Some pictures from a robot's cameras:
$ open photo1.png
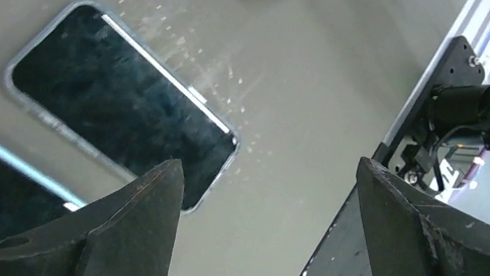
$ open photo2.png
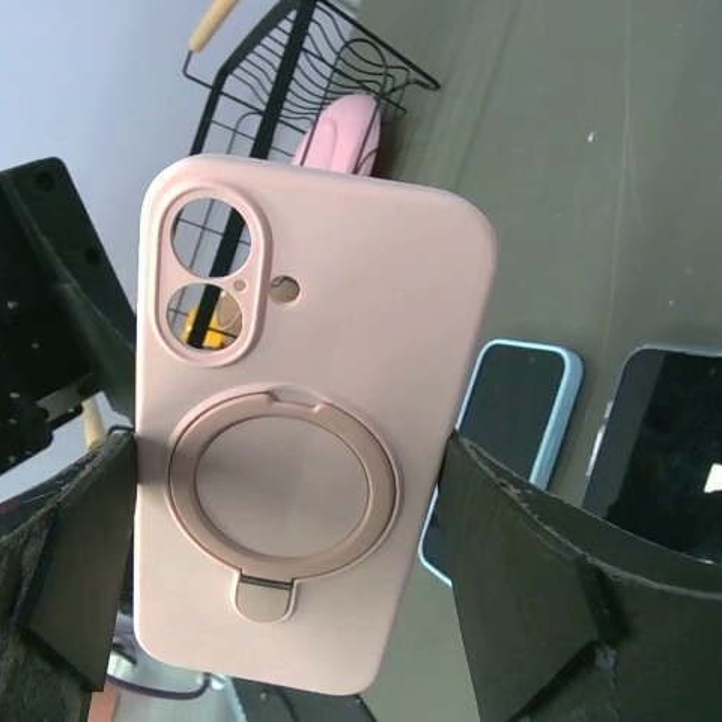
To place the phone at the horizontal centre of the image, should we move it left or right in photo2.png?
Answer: Left.
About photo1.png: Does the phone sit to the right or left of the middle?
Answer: Left.
